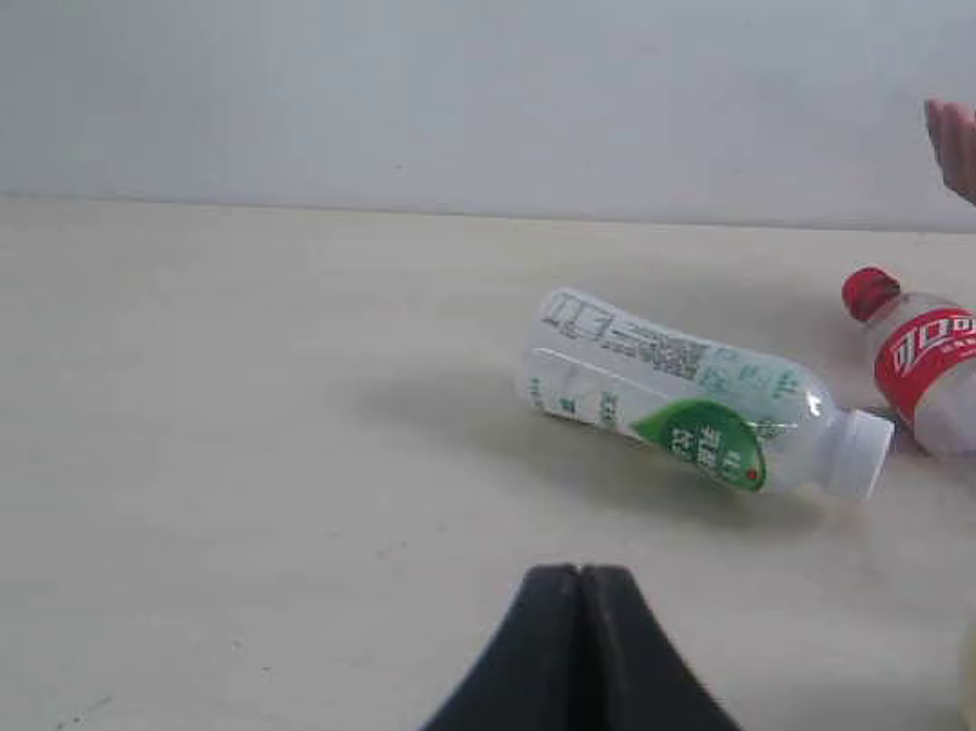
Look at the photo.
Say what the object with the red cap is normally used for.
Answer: It is normally used for holding a drink.
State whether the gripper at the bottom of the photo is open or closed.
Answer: It looks closed.
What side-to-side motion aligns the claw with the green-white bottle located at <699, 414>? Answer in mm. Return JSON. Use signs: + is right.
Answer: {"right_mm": 53}
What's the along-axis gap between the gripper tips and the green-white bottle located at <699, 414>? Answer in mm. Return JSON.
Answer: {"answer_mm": 271}
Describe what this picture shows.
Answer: Two plastic bottles lie on their sides on a pale flat surface, with a dark gripper at the bottom and part of a hand at the right edge.
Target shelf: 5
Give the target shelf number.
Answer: Shelf 5
